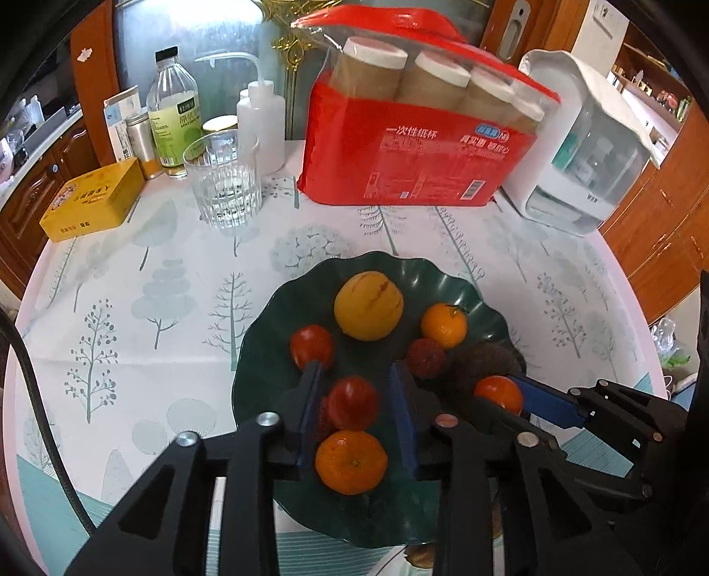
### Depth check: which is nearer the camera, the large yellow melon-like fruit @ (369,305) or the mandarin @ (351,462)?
the mandarin

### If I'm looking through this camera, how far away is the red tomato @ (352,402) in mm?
roughly 156 mm

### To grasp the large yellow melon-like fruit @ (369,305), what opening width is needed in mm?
roughly 50 mm

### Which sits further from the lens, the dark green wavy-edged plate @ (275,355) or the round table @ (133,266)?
the round table

